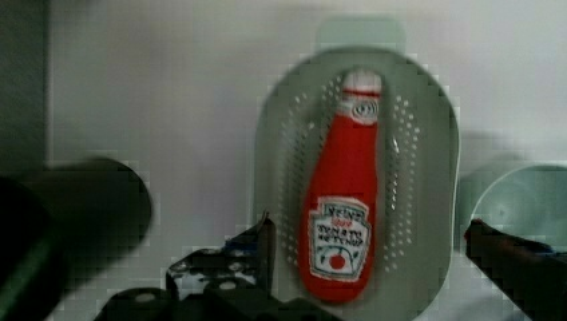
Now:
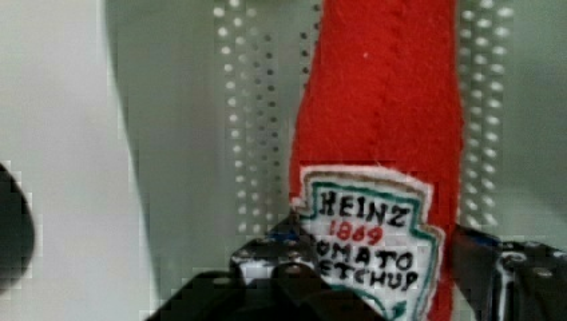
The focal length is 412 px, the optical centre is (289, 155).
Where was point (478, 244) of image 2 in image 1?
on the gripper
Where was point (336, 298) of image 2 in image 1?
on the gripper
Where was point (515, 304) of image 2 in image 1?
on the gripper
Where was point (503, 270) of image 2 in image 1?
on the gripper
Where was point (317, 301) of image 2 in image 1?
on the gripper
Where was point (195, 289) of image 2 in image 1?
on the gripper
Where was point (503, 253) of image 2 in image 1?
on the gripper
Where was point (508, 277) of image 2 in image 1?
on the gripper
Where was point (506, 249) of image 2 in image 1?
on the gripper
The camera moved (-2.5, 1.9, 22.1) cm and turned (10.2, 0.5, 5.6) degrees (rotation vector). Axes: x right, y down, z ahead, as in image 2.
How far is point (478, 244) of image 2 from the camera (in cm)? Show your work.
Same point in image 1: it moves with the camera, so can't triangulate
Depth by eye ≈ 13.4 cm
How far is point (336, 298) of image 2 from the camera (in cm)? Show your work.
Same point in image 1: it moves with the camera, so can't triangulate
Depth by eye ≈ 8.8 cm
